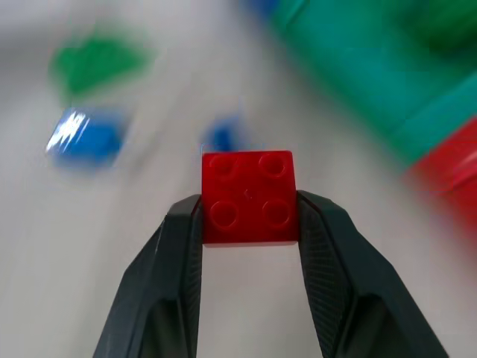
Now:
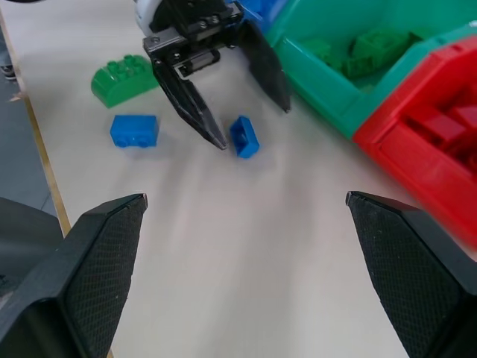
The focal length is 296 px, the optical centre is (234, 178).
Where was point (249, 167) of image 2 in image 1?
hidden
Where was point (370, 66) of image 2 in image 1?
[456, 41]
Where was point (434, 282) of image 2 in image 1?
on the gripper
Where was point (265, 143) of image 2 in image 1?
hidden
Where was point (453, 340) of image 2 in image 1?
on the gripper
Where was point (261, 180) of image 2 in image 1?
hidden
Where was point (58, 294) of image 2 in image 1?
on the gripper
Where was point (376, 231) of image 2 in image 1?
on the gripper
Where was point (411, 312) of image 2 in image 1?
on the gripper
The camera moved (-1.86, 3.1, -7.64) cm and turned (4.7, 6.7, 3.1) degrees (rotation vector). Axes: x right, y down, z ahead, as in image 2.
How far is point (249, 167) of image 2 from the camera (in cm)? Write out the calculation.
In image 1: hidden, so can't triangulate
Estimated depth ≈ 21.6 cm
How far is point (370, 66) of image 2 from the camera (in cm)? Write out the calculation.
In image 1: (456, 41)
Lens distortion: small
With the camera's turn undone = (456, 41) rotated by (-4.7, -6.7, -3.1) degrees = (394, 68)
Parallax in x = 394 - 370 = 24 px
Pixels from centre = 394 - 234 = 160 px
Depth = (focal length · move right - pixels from centre · move ahead) / parallax = (296 · (-1.86) - 160 · (-7.64)) / 24 = (-550.56 - (-1222.4)) / 24 = 671.84 / 24 = 28.0 cm
